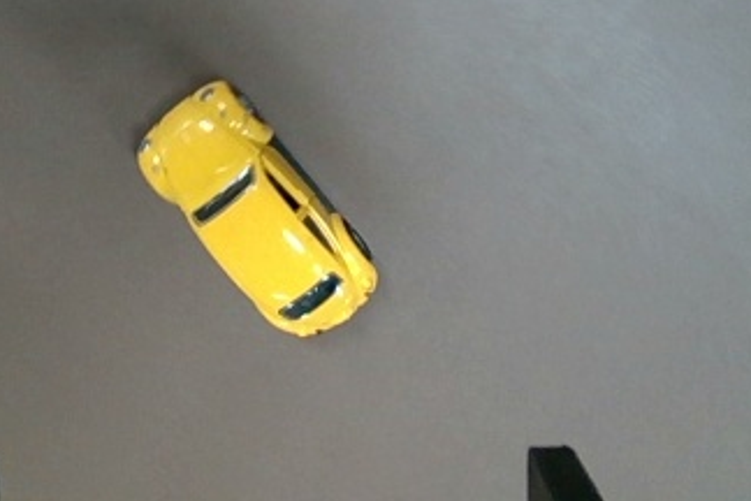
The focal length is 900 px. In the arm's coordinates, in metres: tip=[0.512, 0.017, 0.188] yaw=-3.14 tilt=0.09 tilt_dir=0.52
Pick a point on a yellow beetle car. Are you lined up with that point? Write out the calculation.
Yellow beetle car: at (214, 158)
Going straight down, the gripper lands at: (326, 229)
Gap right in the picture ≈ -0.039 m
Gap up in the picture ≈ 0.026 m
Picture right, in the arm's axes = (cos(yaw), sin(yaw)) = (cos(-3.14), sin(-3.14)) = (-1.000, -0.002)
Picture up, in the arm's axes = (-sin(yaw), cos(yaw)) = (0.002, -1.000)
Move = gap right * picture right + gap up * picture up = -0.039 * (-1.000, -0.002) + 0.026 * (0.002, -1.000) = (0.039, -0.026) m
Target = tip + move = (0.512, 0.017) + (0.039, -0.026) = (0.551, -0.009) m
Distance to move = sqrt(0.039^2 + (-0.026)^2) = 0.047 m
Lined up (within 0.02 m)? 0.047 >= 0.02, so no
